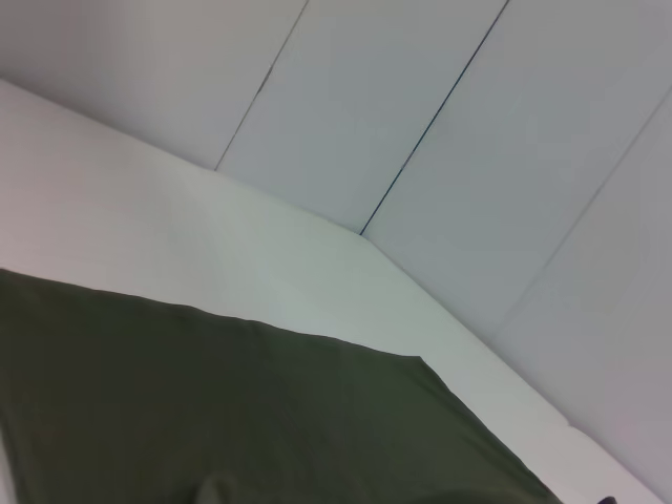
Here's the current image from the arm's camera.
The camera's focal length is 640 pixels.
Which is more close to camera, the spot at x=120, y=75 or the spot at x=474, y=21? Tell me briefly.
The spot at x=120, y=75, it seems.
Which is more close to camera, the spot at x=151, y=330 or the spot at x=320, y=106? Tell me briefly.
The spot at x=151, y=330, it seems.
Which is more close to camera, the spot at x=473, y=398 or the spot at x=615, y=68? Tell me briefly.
The spot at x=473, y=398, it seems.
